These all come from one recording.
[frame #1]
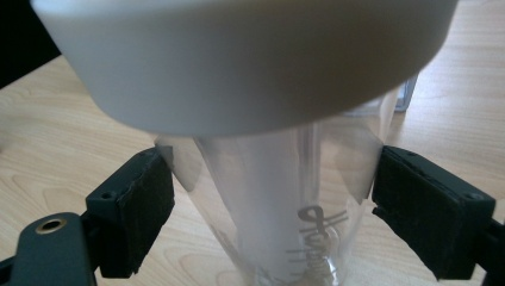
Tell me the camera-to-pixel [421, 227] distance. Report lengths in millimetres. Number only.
74

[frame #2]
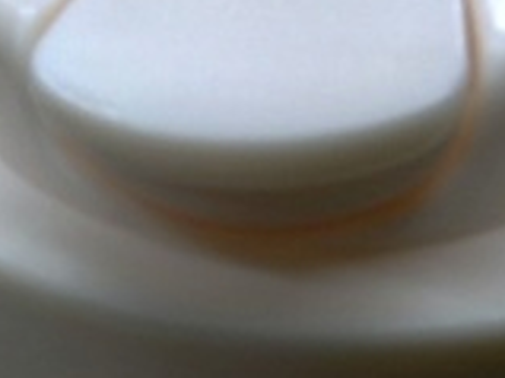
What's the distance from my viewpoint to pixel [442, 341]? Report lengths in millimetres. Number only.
42

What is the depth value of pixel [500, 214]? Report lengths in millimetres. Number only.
47

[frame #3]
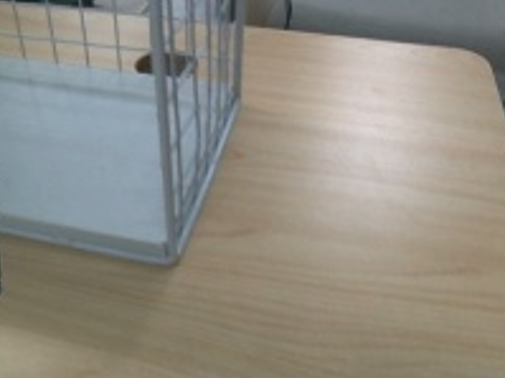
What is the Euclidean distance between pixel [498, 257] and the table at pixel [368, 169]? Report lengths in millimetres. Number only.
86

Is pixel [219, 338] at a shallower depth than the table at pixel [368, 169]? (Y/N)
Y

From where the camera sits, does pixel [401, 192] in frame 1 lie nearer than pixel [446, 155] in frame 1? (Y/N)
Y

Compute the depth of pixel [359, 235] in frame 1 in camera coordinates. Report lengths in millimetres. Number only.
170

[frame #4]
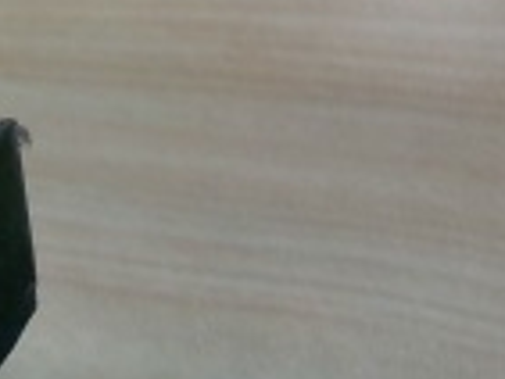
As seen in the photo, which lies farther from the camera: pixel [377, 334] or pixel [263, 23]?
pixel [263, 23]

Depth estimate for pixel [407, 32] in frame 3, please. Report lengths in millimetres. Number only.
2024

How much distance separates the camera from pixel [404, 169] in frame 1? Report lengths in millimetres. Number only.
78

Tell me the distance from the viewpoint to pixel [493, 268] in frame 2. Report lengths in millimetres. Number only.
45

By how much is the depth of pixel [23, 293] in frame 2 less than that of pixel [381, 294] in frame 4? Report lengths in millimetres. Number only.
78

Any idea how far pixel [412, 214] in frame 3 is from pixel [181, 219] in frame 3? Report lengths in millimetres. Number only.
128

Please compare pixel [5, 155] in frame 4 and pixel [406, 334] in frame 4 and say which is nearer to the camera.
pixel [5, 155] in frame 4

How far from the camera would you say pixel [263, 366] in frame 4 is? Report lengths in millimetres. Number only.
118

